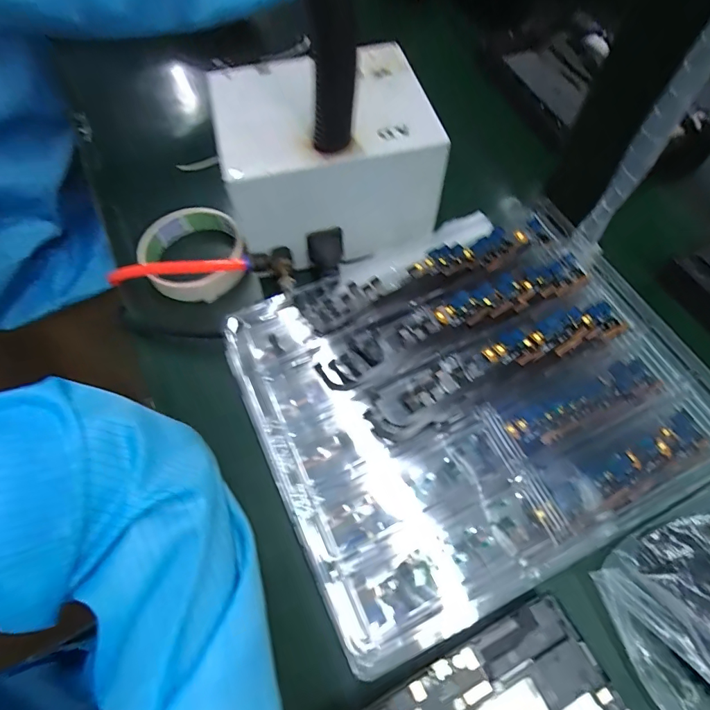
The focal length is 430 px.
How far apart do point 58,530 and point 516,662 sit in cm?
23.5

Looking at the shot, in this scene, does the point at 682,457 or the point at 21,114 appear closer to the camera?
the point at 682,457

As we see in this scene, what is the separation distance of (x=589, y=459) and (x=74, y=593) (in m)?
0.294

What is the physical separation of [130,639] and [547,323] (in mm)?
300

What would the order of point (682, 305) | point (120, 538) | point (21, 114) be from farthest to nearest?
1. point (21, 114)
2. point (682, 305)
3. point (120, 538)

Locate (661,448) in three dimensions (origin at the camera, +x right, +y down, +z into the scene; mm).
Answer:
(192, 58, 271)

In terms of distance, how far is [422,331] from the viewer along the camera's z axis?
29.9 centimetres

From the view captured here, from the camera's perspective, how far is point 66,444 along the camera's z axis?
0.687 ft

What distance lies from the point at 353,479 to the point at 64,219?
505mm

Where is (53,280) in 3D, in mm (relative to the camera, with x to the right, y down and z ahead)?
(-391, -97, 562)

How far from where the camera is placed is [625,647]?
0.242 m

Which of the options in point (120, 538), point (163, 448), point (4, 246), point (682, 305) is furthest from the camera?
point (4, 246)

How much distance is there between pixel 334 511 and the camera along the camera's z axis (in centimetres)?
27.6

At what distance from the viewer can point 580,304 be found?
301 mm

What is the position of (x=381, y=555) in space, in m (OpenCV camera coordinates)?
(0.016, 0.121, 0.261)

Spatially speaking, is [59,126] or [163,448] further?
[59,126]

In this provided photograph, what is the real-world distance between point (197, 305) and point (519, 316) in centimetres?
25.4

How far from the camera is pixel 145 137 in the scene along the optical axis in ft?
1.570

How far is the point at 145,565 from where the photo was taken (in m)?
0.212

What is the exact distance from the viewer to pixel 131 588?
0.693 feet

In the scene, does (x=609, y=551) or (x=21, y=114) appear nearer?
(x=609, y=551)

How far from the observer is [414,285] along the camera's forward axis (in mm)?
313

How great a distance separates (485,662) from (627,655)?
0.085 metres
